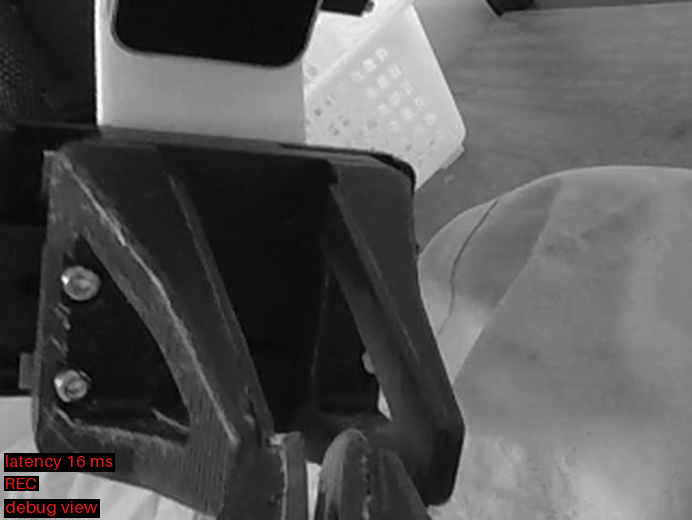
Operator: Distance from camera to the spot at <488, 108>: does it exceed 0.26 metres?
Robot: yes
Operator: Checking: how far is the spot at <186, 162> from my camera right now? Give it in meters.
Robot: 0.17 metres
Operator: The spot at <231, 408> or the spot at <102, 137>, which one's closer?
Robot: the spot at <231, 408>
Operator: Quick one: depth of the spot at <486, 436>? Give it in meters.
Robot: 0.29 metres
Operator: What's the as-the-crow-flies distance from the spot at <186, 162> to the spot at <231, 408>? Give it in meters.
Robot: 0.07 metres
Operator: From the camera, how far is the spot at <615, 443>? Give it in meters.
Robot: 0.26 metres
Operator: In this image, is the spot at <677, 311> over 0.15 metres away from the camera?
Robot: yes
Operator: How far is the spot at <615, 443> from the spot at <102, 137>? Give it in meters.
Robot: 0.18 metres
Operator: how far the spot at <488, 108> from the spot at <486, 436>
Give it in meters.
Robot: 0.34 metres
